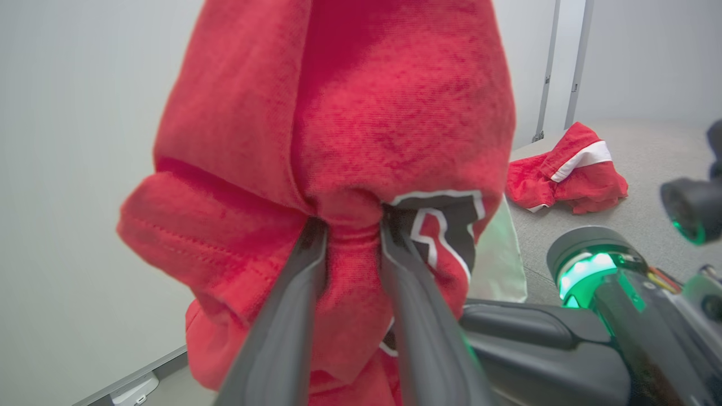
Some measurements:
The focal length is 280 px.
The z-distance from the camera to the spot at 447,158 is 7.9 cm.
The spot at 92,120 lies at roughly 44.9 cm from the camera.
With the spot at 376,24 set to zero depth, the spot at 96,203 sits at 40.8 cm.
The distance between the lens and the spot at 419,51 is 7.5 cm.
The range from the camera to the spot at 251,125 is 7.6 cm.
Along the camera's viewing axis, the spot at 505,124 is 8.7 cm out.
Straight-line distance, the spot at 96,203 to the spot at 251,125: 60.9 cm.
